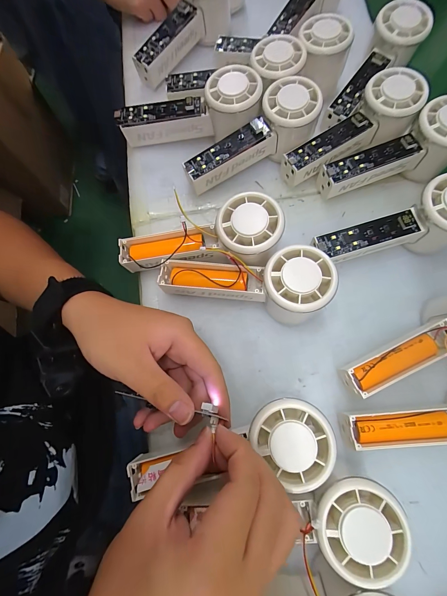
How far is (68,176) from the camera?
109.1 centimetres

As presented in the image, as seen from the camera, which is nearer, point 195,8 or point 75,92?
point 195,8

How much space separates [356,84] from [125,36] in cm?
35.3

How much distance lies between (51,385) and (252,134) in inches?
11.70

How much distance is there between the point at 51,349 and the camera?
0.735ft

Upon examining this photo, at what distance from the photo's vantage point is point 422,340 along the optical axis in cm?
23.1

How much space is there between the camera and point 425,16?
29.2 cm

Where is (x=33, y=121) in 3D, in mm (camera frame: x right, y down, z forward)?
(-681, -632, 972)

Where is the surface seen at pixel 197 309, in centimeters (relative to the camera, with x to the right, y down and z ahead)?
(-2.6, 1.2, 27.3)

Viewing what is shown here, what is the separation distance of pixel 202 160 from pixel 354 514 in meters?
0.315

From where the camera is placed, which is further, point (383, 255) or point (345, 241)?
point (383, 255)

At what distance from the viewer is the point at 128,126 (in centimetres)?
29.2

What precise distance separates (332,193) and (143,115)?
8.58 inches

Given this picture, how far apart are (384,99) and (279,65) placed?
0.110 m

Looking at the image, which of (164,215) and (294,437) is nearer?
(294,437)

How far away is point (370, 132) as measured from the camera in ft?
0.934

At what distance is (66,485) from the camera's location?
27.7 cm

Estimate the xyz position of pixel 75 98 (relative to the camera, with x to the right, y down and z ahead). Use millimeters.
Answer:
(-304, -410, 559)

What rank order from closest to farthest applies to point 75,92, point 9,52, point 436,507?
1. point 436,507
2. point 75,92
3. point 9,52

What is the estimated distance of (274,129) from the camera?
272 mm

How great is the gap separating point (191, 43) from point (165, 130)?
0.153 m

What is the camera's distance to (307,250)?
0.225 metres

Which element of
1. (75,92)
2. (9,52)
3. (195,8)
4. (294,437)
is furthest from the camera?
(9,52)
